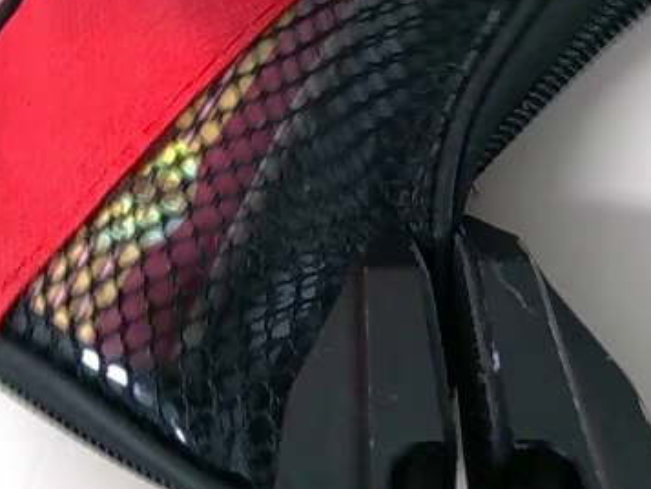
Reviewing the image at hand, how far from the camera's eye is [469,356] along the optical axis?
0.241 feet

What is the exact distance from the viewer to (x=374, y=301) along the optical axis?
0.07 m

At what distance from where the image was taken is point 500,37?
97mm

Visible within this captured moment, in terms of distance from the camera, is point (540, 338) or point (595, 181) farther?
point (595, 181)

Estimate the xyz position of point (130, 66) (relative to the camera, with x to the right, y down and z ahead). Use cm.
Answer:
(-3.3, -3.0, 12.1)

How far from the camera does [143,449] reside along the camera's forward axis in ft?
0.33

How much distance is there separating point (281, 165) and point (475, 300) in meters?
0.04

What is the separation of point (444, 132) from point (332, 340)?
0.129ft

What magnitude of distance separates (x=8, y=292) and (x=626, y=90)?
0.342 feet

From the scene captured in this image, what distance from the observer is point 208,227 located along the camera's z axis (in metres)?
0.11

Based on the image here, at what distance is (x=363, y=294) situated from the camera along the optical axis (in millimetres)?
77

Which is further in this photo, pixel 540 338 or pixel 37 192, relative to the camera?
pixel 37 192

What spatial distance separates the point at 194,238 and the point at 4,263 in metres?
0.03

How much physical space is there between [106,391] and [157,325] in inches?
0.44

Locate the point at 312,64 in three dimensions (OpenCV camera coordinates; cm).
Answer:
(-0.2, -2.8, 11.1)

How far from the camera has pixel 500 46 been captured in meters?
0.10

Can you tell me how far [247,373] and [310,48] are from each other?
50 mm

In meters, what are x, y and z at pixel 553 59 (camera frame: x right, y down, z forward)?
(0.033, -0.027, 0.100)

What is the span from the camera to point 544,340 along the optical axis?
69 millimetres

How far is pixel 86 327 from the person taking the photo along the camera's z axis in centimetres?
11.0
